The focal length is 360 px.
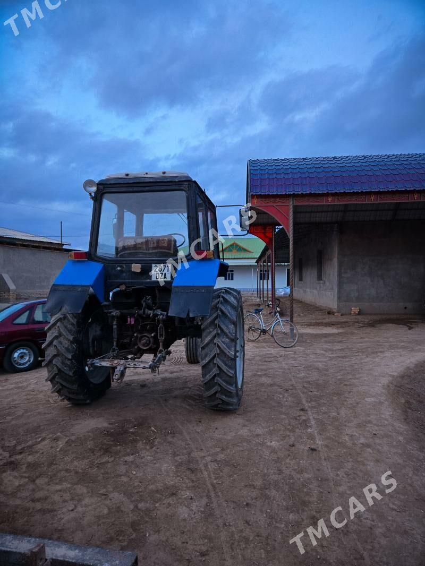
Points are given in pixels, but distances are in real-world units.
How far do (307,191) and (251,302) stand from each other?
11.6 m

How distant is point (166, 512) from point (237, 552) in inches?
22.4

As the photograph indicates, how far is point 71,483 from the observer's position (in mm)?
2766

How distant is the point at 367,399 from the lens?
4.66 metres

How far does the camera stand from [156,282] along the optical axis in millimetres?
4148

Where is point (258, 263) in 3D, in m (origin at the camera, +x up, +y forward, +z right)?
(1.39, 24.77, 3.20)

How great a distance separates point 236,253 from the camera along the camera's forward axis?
118ft

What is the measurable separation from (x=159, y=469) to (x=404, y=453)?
225cm

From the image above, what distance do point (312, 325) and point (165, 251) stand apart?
9.24 meters

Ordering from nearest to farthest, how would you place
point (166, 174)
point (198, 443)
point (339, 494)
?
point (339, 494), point (198, 443), point (166, 174)

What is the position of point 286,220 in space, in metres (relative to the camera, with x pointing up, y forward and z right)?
(1.87, 10.66, 2.20)

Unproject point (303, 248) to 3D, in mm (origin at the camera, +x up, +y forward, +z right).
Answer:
(1980, 20266, 5185)

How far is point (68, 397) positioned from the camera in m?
4.21

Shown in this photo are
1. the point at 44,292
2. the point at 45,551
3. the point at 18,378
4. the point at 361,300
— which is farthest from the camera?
the point at 44,292

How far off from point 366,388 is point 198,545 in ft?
12.3

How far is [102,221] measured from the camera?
4371 millimetres

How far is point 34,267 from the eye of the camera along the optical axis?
2022 cm

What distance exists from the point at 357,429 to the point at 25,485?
3135 millimetres

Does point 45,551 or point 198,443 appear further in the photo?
point 198,443

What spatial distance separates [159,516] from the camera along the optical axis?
2381mm

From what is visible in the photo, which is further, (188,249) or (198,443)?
(188,249)

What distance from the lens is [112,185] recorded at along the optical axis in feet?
14.1

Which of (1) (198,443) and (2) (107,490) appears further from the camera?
(1) (198,443)
